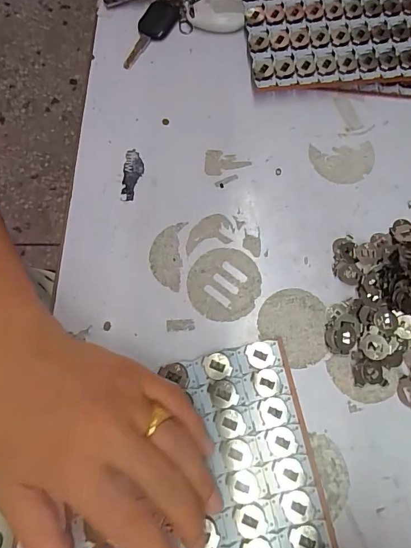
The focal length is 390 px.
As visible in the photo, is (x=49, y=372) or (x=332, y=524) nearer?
(x=49, y=372)

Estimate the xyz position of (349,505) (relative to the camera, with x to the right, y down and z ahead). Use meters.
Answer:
(0.092, 0.143, 0.261)

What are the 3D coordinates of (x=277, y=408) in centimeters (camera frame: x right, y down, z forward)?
(4.8, 8.7, 26.8)

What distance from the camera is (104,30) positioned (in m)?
0.348

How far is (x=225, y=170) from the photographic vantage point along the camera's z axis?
313 mm

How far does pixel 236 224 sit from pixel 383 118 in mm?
160

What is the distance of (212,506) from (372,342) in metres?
0.144

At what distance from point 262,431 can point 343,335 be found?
0.276 feet

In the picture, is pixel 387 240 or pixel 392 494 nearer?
pixel 392 494

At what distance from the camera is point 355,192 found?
0.304 meters

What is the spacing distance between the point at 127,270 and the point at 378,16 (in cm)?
31.0

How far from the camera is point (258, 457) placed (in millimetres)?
267

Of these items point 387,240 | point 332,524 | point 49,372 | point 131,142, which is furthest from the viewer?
point 131,142

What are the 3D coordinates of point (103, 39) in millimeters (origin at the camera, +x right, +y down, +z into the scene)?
(-94, -218, 344)

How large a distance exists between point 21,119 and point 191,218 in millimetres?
1184

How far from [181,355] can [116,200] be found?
0.130 m

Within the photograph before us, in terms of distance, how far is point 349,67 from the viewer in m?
0.305

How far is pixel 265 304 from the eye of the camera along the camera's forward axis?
0.289m

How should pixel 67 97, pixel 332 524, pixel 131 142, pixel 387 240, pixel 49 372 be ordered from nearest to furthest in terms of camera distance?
pixel 49 372 → pixel 332 524 → pixel 387 240 → pixel 131 142 → pixel 67 97

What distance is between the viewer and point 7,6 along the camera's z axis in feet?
4.377

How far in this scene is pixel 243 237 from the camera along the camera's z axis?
30.1 cm

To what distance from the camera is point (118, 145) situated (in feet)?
1.058

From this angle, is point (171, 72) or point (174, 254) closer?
point (174, 254)
